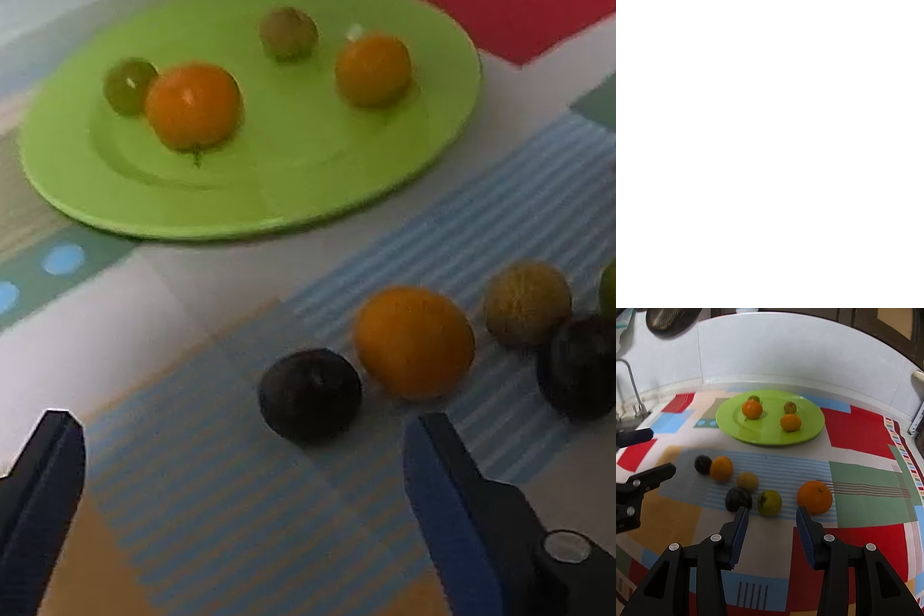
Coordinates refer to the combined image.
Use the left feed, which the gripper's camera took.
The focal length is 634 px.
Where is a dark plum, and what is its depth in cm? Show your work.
Location: (308, 395)
Edge pixels: (258, 407), (361, 386)
Size in pixels = sqrt((361 - 258)^2 + (407 - 386)^2) = 105 px
Physical size: about 2.8 cm
Distance = focal length * physical size / size in pixels = 634 * 2.8 / 105 = 16.9 cm
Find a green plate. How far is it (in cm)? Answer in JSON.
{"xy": [66, 171], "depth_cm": 26.1}
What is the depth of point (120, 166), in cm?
27.0
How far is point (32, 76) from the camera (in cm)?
33.5
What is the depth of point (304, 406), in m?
0.163
